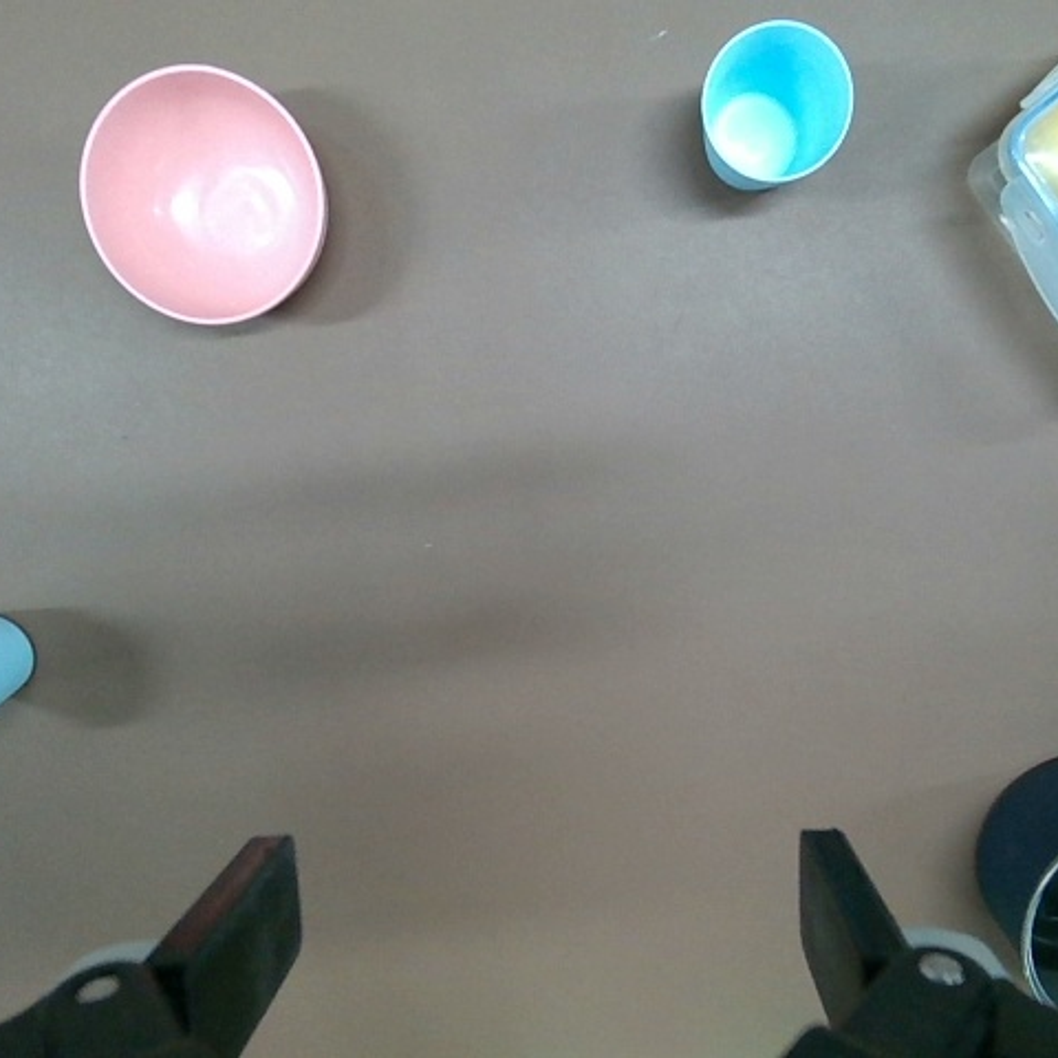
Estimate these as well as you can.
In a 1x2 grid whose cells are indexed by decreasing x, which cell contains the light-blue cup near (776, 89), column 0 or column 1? column 0
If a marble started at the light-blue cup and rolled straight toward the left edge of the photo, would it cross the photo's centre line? yes
